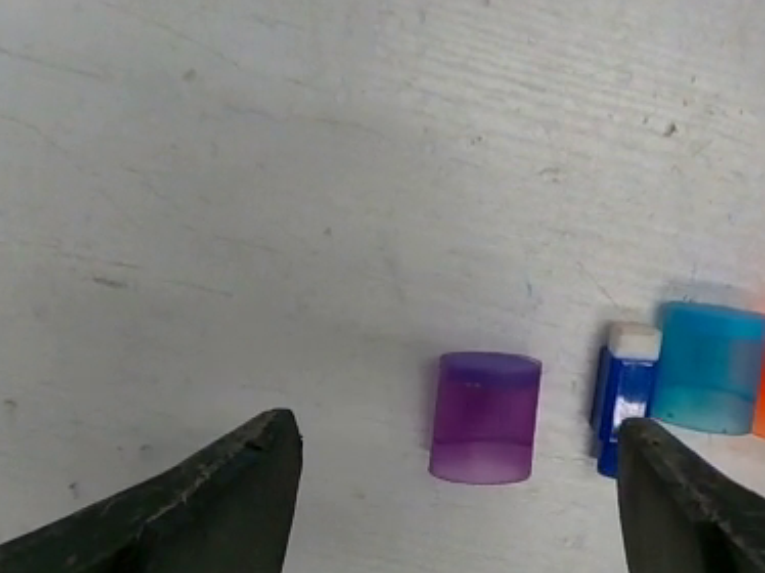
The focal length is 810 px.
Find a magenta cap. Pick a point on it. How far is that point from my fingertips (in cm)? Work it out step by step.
Where the fingertips would meet: at (455, 433), depth ≈ 14.9 cm
Magenta cap: at (487, 391), depth ≈ 19.6 cm
Ahead = object depth - fingertip depth = 19.6 - 14.9 = 4.7 cm
Right of the fingertips ≈ 0.6 cm
Down from the fingertips ≈ -0.5 cm
Distance = sqrt(ahead^2 + right^2 + down^2) = sqrt(4.7^2 + 0.6^2 + (-0.5)^2) = 4.8 cm
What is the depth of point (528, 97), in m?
0.193
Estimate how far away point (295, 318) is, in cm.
20.0
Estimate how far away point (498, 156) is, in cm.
19.5
